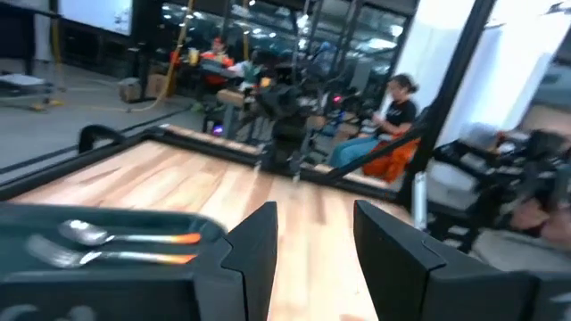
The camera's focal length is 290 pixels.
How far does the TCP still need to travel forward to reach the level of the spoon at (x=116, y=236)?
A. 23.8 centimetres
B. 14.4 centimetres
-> A
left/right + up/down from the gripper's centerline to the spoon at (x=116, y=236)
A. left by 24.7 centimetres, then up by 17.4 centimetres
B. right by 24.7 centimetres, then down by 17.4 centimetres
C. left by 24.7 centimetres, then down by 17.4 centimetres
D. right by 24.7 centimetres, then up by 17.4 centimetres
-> C
